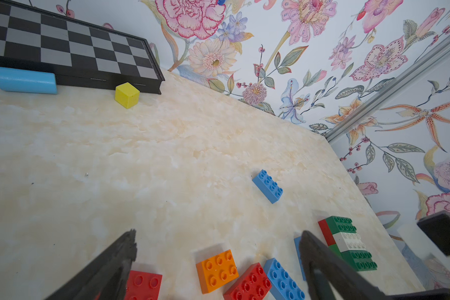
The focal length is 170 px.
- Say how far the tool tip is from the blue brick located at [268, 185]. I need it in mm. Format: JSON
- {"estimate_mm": 280}
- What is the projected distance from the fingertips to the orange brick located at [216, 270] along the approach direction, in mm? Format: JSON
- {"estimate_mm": 61}
